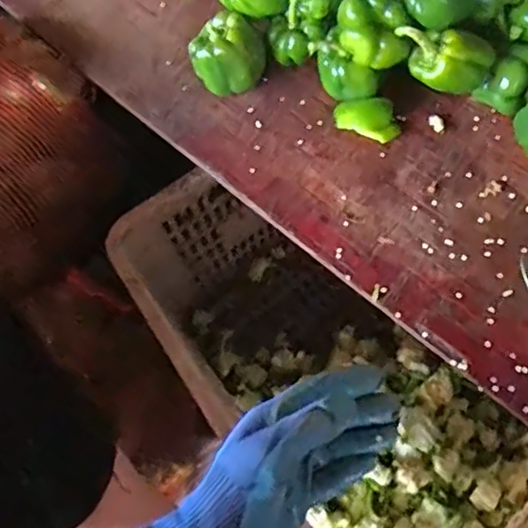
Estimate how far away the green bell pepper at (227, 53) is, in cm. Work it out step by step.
Opposite edges: (226, 9), (226, 97)
Actual size ≈ 9.6 cm
Size in the image = 97 − 9 = 88 px
Focal length ≈ 590 px
Depth = focal length × actual size ÷ size in the image = 590 × 9.6 ÷ 88 = 64.4 cm
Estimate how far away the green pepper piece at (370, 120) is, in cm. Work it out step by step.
Opposite edges: (333, 122), (397, 122)
Actual size ≈ 6.7 cm
Size in the image = 397 − 333 = 64 px
Depth = focal length × actual size ÷ size in the image = 590 × 6.7 ÷ 64 = 61.8 cm
